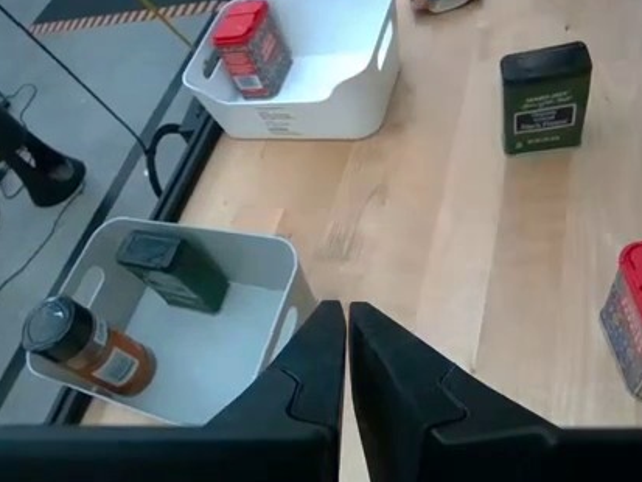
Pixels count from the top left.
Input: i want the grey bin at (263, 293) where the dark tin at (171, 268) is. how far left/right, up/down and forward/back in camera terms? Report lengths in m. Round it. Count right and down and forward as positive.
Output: (-0.06, -0.02, -0.05)
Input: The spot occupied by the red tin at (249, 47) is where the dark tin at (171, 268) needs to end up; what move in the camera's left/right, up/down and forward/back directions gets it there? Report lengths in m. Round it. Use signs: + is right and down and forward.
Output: (0.04, -0.21, 0.13)
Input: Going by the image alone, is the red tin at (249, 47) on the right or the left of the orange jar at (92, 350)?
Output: right
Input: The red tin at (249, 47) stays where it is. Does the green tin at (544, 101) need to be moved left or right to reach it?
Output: left
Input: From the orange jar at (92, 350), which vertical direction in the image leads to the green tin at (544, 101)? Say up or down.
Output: up
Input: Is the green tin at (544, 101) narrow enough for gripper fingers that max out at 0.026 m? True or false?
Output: false
